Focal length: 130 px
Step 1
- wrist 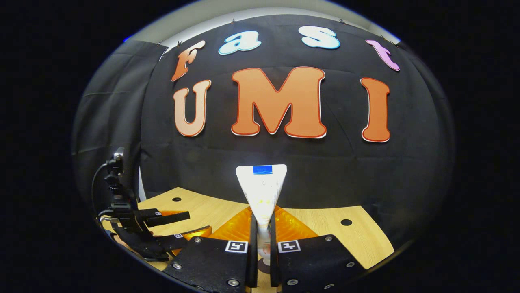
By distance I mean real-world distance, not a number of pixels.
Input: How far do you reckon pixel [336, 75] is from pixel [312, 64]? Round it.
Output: 11 cm
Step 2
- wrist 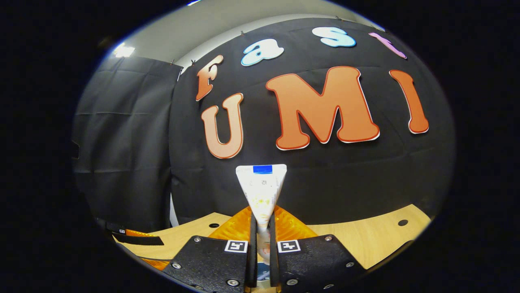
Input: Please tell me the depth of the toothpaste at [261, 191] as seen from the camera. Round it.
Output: 12 cm
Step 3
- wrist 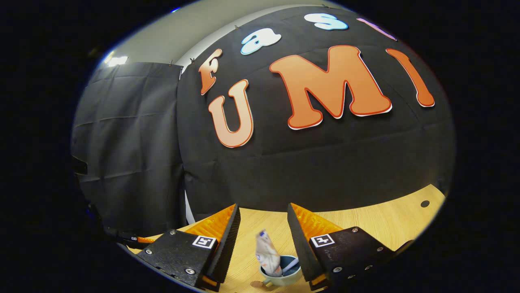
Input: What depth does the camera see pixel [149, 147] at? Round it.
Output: 74 cm
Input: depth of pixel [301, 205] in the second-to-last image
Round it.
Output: 47 cm
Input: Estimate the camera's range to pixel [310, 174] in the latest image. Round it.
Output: 46 cm
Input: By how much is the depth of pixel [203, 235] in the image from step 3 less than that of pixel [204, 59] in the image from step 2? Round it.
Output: 81 cm
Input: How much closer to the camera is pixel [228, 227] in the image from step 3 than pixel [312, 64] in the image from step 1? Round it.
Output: 30 cm
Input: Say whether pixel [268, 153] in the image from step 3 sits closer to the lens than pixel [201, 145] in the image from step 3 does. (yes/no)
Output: yes
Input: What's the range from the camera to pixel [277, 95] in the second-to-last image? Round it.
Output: 48 cm
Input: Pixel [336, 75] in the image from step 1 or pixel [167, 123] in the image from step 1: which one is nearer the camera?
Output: pixel [336, 75] in the image from step 1
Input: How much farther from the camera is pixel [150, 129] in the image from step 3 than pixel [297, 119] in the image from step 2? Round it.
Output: 32 cm
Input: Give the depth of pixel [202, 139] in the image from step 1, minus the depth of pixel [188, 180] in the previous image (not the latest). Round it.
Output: -17 cm
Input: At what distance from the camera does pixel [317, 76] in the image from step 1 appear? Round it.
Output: 39 cm
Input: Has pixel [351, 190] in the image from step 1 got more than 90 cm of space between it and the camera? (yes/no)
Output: no
